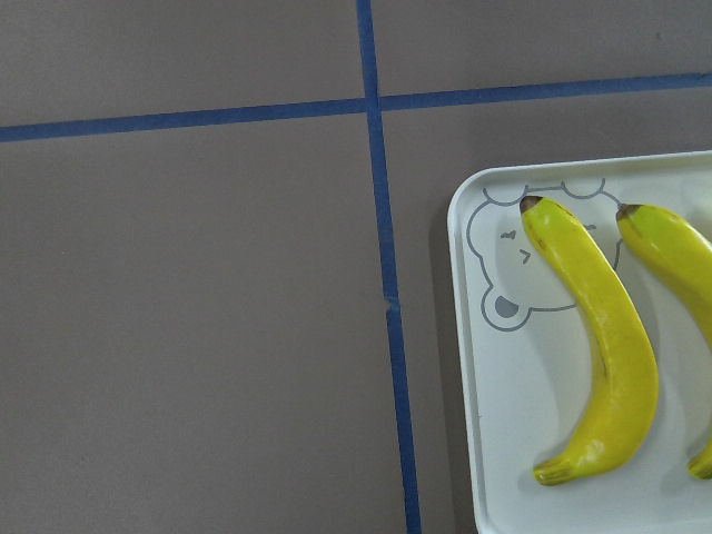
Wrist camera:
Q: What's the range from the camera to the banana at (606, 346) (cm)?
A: 33.3 centimetres, roughly.
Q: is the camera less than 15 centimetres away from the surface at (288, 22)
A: No.
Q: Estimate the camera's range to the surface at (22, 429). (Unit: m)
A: It's roughly 0.338 metres from the lens.
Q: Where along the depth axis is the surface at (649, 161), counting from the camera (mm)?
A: Roughly 355 millimetres.
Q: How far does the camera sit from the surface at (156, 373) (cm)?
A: About 34.3 centimetres.
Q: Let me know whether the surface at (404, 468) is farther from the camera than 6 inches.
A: Yes.
